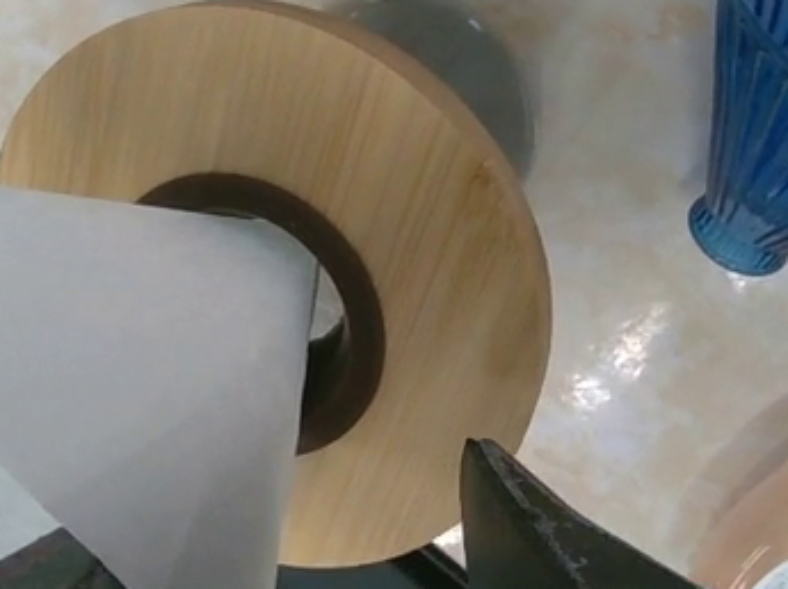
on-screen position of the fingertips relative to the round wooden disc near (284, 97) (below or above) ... below
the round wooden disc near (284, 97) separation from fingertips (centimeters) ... 6.2
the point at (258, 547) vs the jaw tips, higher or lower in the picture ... lower
